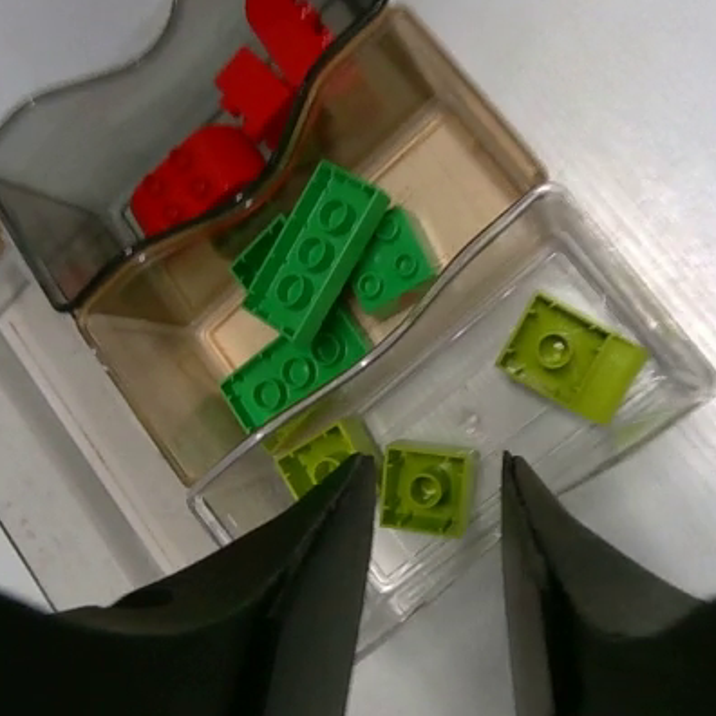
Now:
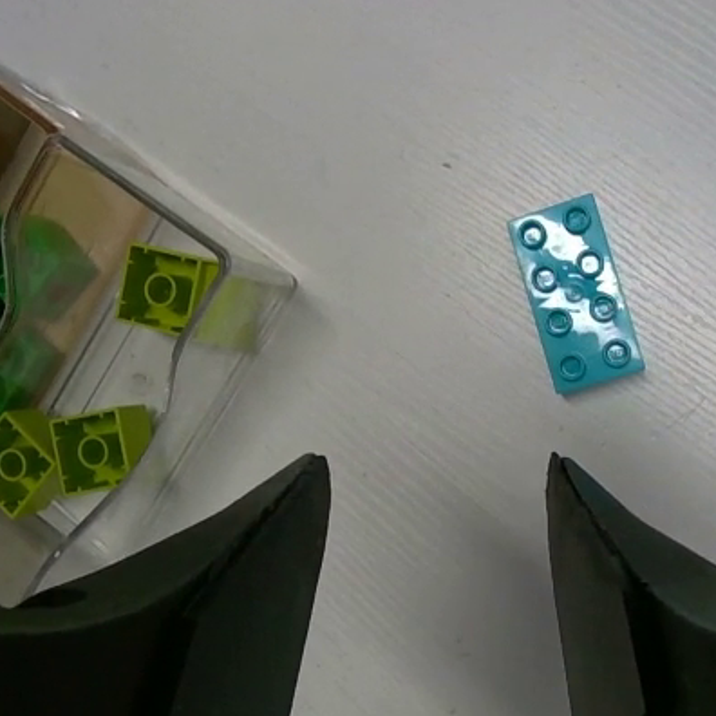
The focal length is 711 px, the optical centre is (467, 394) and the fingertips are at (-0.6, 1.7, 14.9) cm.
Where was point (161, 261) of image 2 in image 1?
[564, 320]
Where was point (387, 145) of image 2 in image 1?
out of view
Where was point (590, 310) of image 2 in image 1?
out of view
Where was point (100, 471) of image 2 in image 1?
[423, 511]
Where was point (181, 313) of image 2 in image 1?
[562, 377]
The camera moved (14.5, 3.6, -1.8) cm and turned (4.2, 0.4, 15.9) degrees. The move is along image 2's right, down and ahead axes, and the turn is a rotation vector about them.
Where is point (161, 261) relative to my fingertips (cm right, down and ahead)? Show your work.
In image 1: (564, 320)
Lens distortion: small
Without the rotation = (564, 320) rotated by (-4.2, -0.4, -15.9) degrees = (542, 349)
Shift in x = 542 - 161 = 381 px
Pixels from centre = 542 - 467 = 75 px
Depth = (focal length * move right - pixels from centre * move ahead) / shift = (711 * 14.5 - 75 * (-1.8)) / 381 = (10309.5 - (-135)) / 381 = 10444.5 / 381 = 27.4 cm
Right of the camera = (x - centre x) * depth / focal length = (161 - 467) * 27.4 / 711 = -11.8 cm
Down from the camera = (y - centre y) * depth / focal length = (261 - 394) * 27.4 / 711 = -5.1 cm
Offset = (right, down, depth) - fingertips = (-11.8, -5.1, 27.4) - (-0.6, 1.7, 14.9) = (-11.2, -6.8, 12.5) cm
Would the fingertips close on that exact spot? no
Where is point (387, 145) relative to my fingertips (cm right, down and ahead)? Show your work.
In image 1: out of view, so can't triangulate
Depth by eye ~ 28.0 cm
Right of the camera = (x - centre x) * depth / focal length = (387 - 467) * 28.0 / 711 = -3.2 cm
Down from the camera = (y - centre y) * depth / focal length = (145 - 394) * 28.0 / 711 = -9.8 cm
Offset = (right, down, depth) - fingertips = (-3.2, -9.8, 28.0) - (-0.6, 1.7, 14.9) = (-2.6, -11.5, 13.1) cm
Would the fingertips close on that exact spot? no
